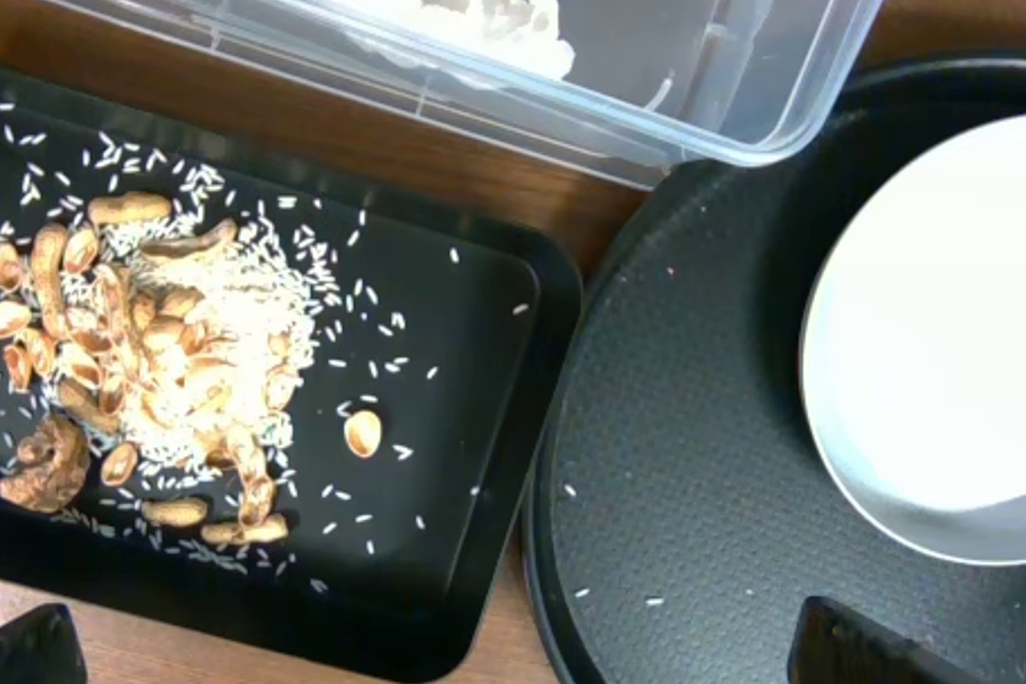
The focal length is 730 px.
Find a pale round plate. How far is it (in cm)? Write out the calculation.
Position in the image: (984, 334)
Endpoints: (981, 127), (981, 563)
Size in pixels = 563 - 127 = 436 px
Real size ~ 18.9 cm
Depth = focal length * real size / size in pixels = 730 * 18.9 / 436 = 31.6 cm
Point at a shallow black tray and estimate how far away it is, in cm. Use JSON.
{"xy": [334, 604], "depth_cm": 32.9}
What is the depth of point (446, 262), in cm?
30.7
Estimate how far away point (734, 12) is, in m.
0.293
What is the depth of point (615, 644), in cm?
33.6
